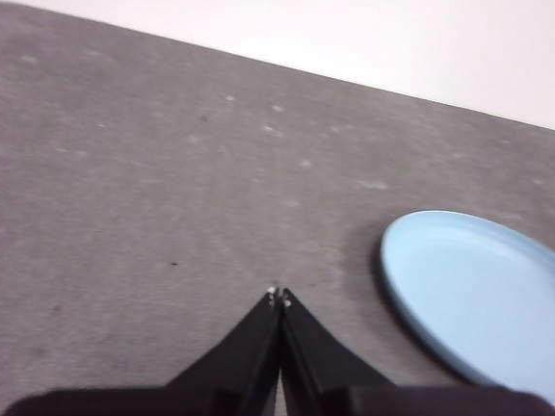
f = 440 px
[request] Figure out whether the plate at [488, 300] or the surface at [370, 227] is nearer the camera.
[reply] the plate at [488, 300]
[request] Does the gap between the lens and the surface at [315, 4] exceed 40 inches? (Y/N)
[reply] N
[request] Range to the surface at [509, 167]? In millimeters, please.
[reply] 637 millimeters
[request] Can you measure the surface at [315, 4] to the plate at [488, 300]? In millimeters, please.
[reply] 551 millimeters
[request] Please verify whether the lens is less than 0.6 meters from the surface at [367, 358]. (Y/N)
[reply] Y
